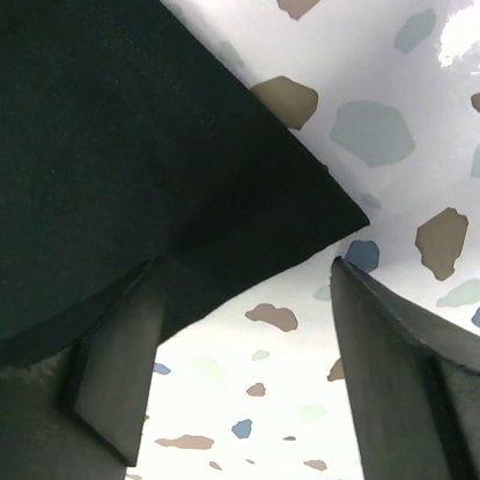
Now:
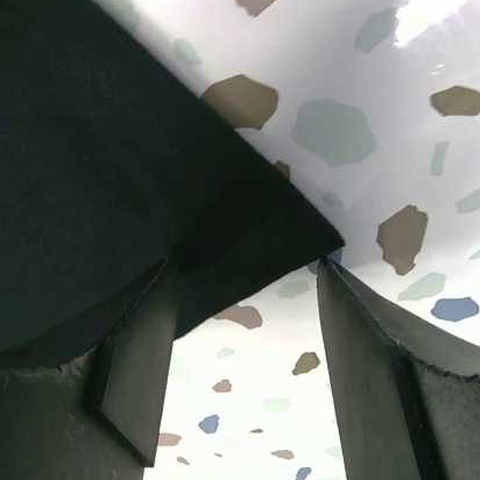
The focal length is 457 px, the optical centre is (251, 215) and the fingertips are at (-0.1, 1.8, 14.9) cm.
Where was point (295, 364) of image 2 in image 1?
[330, 370]
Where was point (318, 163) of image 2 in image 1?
[357, 164]
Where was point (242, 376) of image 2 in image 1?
[276, 380]
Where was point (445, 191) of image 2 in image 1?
out of view
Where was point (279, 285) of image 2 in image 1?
[312, 287]
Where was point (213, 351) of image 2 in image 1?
[248, 353]
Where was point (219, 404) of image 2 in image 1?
[252, 408]
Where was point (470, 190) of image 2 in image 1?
out of view
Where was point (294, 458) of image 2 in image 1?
[327, 469]
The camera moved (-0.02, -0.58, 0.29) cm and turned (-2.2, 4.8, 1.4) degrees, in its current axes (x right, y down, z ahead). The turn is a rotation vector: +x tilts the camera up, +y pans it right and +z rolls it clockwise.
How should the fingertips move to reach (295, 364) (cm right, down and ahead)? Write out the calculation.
Same point in image 1: (330, 370)
Lens distortion: small
With the camera's turn undone = (330, 370) rotated by (2.2, -4.8, -1.4) degrees = (294, 348)
Disparity in y = 348 − 364 = -16 px
Pixels from centre = 348 − 215 = 133 px
Depth = (focal length × move down − pixels from centre × move ahead) / disparity = (457 × (-0.58) − 133 × 0.29) / (-16) = (-265.06 − 38.57) / (-16) = -303.63 / (-16) = 19.0 cm
Right of the camera = (x − centre x) × depth / focal length = (295 − 251) × 19.0 / 457 = 1.8 cm
Down from the camera = (y − centre y) × depth / focal length = (364 − 215) × 19.0 / 457 = 6.2 cm
From the fingertips = (right, down, depth) − fingertips = (1.8, 6.2, 19.0) − (-0.1, 1.8, 14.9) = (1.9, 4.4, 4.1) cm
Between the fingers? no
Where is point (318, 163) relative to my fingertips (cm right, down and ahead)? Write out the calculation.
Same point in image 1: (357, 164)
Lens distortion: small
With the camera's turn undone = (357, 164) rotated by (2.2, -4.8, -1.4) degrees = (316, 145)
Disparity in y = 145 − 163 = -18 px
Pixels from centre = 145 − 215 = -70 px
Depth = (focal length × move down − pixels from centre × move ahead) / disparity = (457 × (-0.58) − (-70) × 0.29) / (-18) = (-265.06 − (-20.3)) / (-18) = -244.76 / (-18) = 13.6 cm
Right of the camera = (x − centre x) × depth / focal length = (318 − 251) × 13.6 / 457 = 2.0 cm
Down from the camera = (y − centre y) × depth / focal length = (163 − 215) × 13.6 / 457 = -1.5 cm
From the fingertips = (right, down, depth) − fingertips = (2.0, -1.5, 13.6) − (-0.1, 1.8, 14.9) = (2.1, -3.3, -1.3) cm
Between the fingers? no
